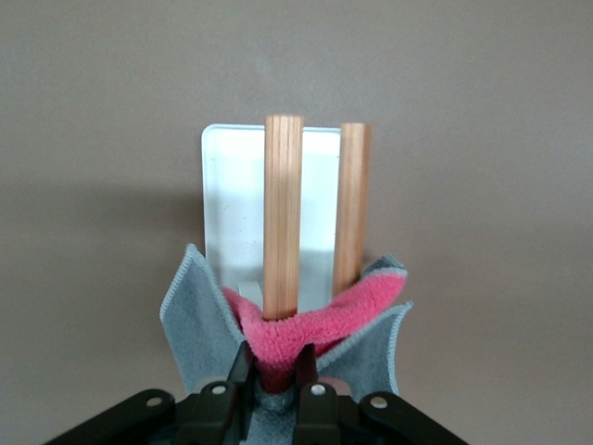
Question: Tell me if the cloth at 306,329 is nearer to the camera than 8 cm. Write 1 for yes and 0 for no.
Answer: 0

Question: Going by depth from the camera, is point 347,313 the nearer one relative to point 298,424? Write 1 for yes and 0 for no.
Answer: 0

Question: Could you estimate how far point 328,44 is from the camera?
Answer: 25.5 cm

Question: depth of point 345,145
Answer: 17.3 cm

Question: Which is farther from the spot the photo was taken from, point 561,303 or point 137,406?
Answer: Point 561,303

